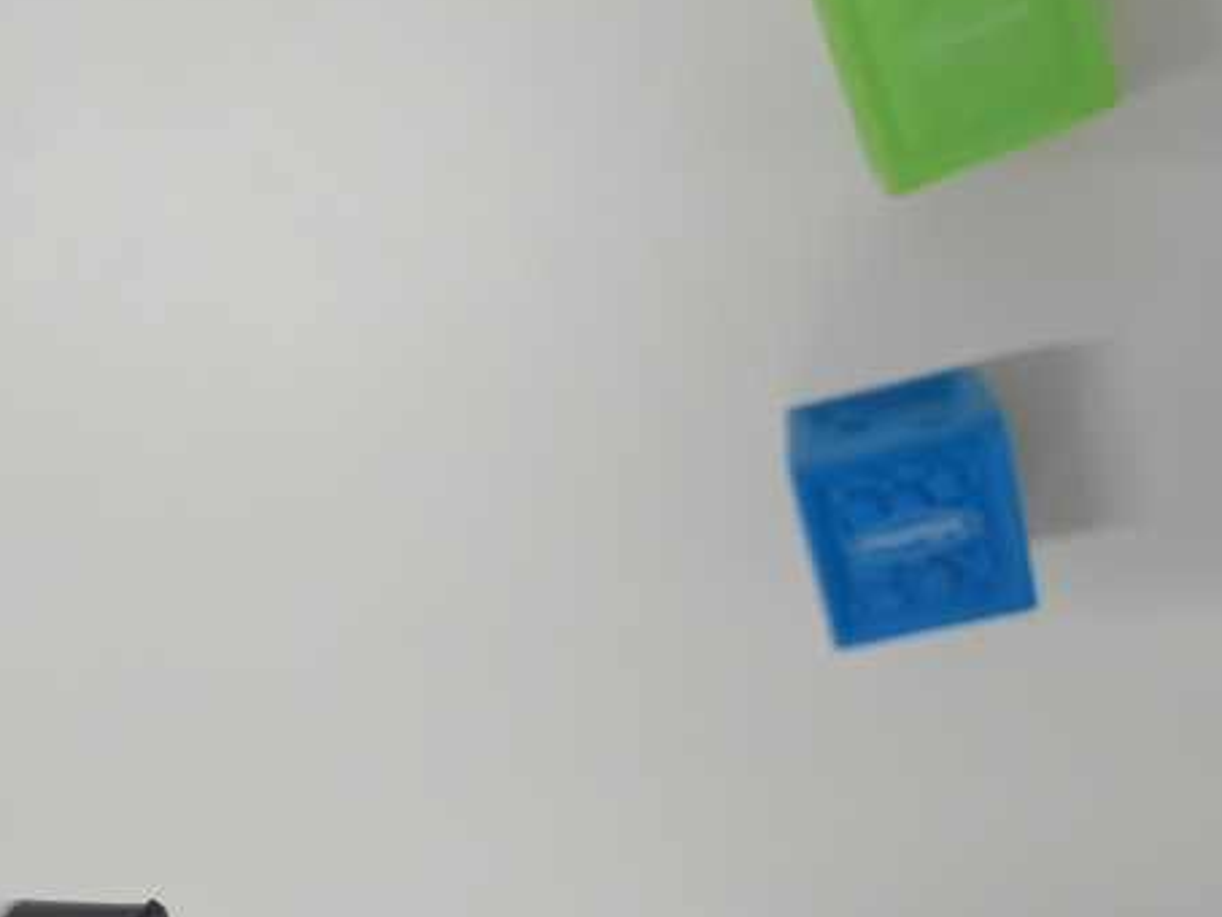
Suppose the image is mirrored top-to-bottom; is the green cube at [969, 41] then positioned higher in it than the small blue moulded-plastic cube at [902, 467]? -> No.
If the arm reached for the image centre instead of the green cube at [969, 41], which way would it be off from the green cube at [969, 41], right or left? -> Left.
